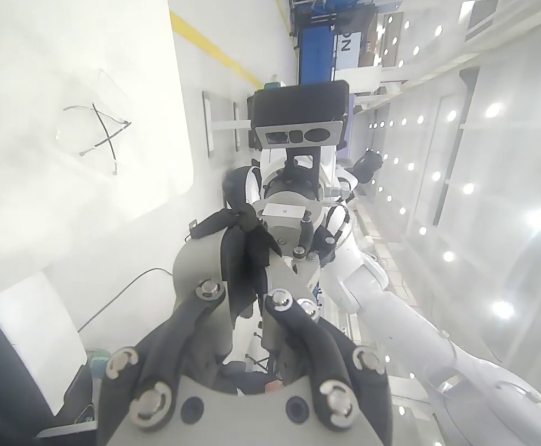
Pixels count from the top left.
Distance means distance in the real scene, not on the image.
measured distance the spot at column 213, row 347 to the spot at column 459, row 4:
24.5 feet
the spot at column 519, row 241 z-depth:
12.7 feet
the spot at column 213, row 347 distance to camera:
0.3 feet
